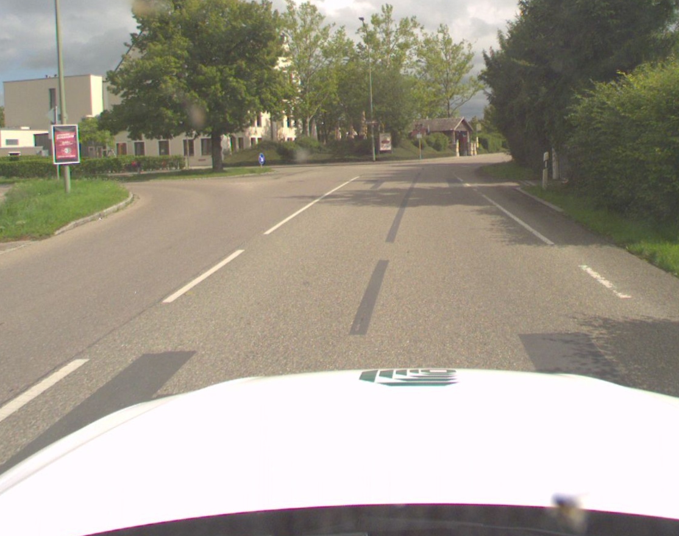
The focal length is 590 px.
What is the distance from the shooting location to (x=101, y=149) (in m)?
48.9

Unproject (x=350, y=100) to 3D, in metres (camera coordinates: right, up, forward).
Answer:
(1.07, 15.64, 54.83)

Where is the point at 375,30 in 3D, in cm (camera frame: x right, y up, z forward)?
(323, 2131, 5119)

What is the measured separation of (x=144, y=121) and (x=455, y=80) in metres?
43.0

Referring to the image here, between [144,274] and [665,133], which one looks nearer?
[144,274]

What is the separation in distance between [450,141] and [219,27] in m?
30.0

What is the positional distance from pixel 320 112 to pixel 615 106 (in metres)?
46.3

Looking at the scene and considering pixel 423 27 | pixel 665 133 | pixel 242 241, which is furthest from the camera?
pixel 423 27

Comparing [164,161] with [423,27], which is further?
[423,27]

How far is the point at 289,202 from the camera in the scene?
51.6 ft

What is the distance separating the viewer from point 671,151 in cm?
812

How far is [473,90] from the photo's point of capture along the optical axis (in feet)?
207

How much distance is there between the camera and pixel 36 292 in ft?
22.9

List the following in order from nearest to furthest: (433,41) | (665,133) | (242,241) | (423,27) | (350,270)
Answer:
1. (350,270)
2. (665,133)
3. (242,241)
4. (423,27)
5. (433,41)

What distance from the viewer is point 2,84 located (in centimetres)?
6915

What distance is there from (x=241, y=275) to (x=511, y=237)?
163 inches

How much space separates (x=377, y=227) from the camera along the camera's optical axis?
34.2 ft

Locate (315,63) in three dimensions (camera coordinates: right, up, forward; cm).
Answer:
(-224, 1892, 5372)

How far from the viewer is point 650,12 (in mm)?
12318

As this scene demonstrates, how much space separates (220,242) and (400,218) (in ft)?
12.0

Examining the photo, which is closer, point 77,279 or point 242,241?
point 77,279

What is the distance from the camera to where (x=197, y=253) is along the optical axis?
8.78 meters

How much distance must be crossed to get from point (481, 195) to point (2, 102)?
7024 cm
